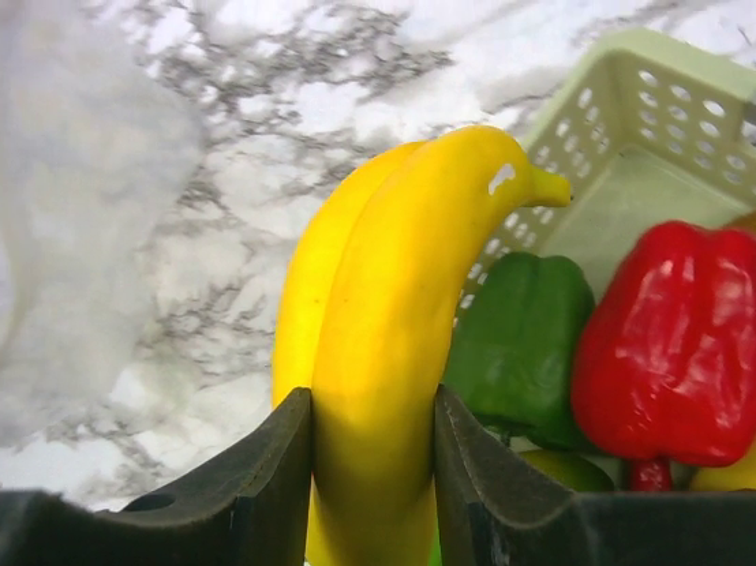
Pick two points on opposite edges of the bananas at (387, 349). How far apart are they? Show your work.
Real size ≈ 12.9 cm
Edge pixels: (311, 564), (467, 128)
Apparent size = √((467 − 311)² + (564 − 128)²) = 463 px
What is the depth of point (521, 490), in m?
0.078
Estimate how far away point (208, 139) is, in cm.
43.6
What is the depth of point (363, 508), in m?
0.129
